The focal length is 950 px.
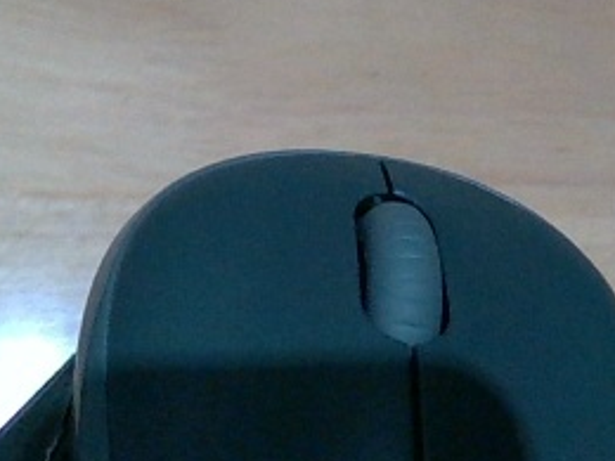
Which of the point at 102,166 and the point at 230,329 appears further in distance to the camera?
the point at 102,166

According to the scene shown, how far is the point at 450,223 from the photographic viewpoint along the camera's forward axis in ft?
0.318

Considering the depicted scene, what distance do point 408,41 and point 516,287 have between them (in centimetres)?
8.1

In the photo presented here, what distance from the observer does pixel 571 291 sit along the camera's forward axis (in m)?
0.097

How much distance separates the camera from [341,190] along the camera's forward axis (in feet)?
0.322

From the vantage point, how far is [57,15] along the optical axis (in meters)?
0.150

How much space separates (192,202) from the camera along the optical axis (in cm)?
9.6

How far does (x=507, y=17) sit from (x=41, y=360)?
10.3 cm

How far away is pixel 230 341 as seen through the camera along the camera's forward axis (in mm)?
85

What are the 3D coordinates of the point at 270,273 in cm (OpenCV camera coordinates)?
(-0.4, 0.4, 9.0)

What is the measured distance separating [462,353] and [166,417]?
0.027 m

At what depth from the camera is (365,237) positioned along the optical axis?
9.4 centimetres

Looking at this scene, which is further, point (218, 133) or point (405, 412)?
point (218, 133)

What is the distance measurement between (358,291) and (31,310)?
56 millimetres

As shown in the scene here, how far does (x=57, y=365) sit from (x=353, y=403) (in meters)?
0.056

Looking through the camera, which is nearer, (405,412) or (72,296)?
(405,412)

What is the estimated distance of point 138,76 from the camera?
0.487 feet

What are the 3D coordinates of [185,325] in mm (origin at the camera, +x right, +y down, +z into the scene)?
(-11, 9, 86)

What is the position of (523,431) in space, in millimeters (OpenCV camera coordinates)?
(19, 18, 84)

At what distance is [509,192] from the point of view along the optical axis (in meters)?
0.153
